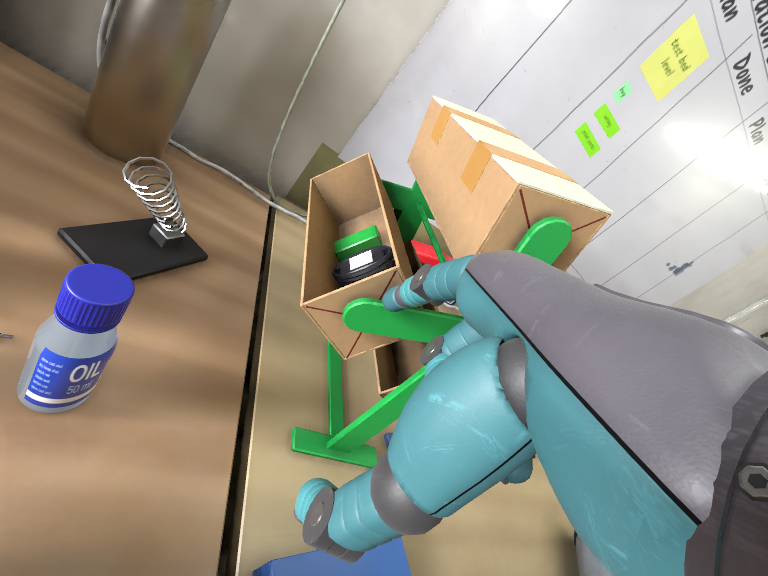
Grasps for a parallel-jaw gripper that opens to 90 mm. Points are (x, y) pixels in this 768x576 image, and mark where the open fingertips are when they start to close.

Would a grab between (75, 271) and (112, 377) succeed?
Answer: Yes

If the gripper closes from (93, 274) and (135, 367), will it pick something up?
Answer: Yes

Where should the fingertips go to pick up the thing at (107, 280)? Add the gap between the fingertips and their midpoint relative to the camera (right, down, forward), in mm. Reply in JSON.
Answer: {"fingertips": [[19, 308], [140, 334]], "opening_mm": 50, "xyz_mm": [-154, 18, 179]}

